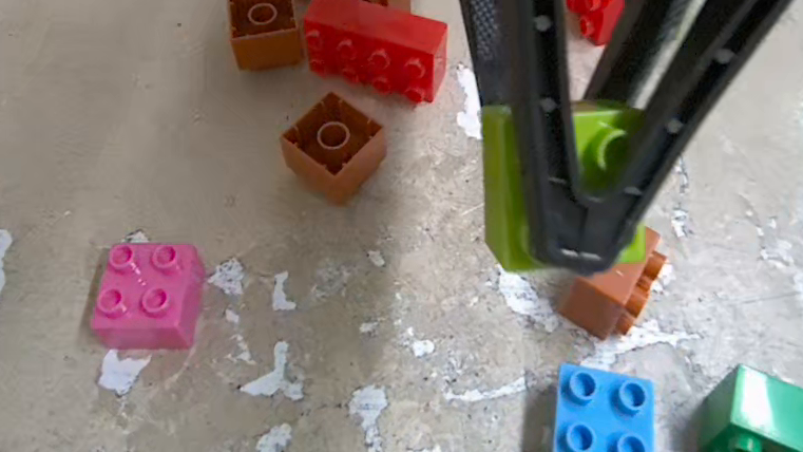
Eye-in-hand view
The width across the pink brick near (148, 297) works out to 0.036 meters.
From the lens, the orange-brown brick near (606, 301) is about 0.245 meters away.
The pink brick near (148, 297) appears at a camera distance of 0.252 meters.
